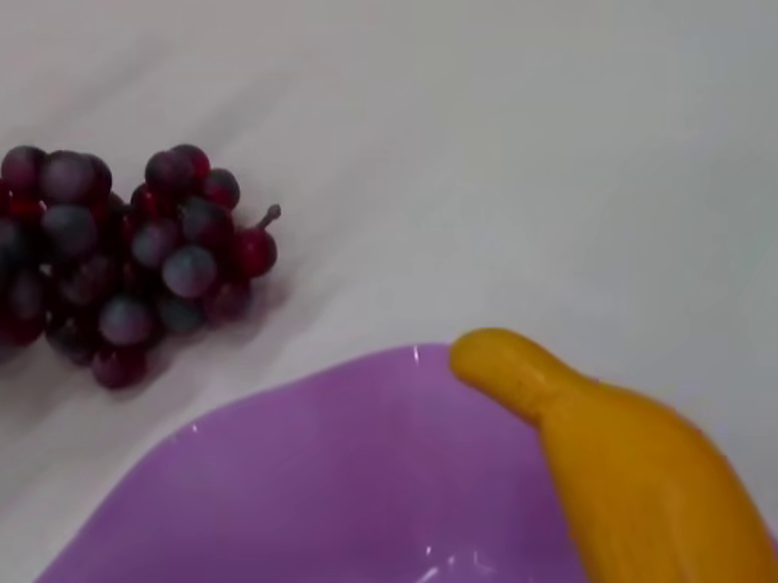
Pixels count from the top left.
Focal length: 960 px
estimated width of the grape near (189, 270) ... 1.8 cm
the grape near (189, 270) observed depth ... 35.1 cm
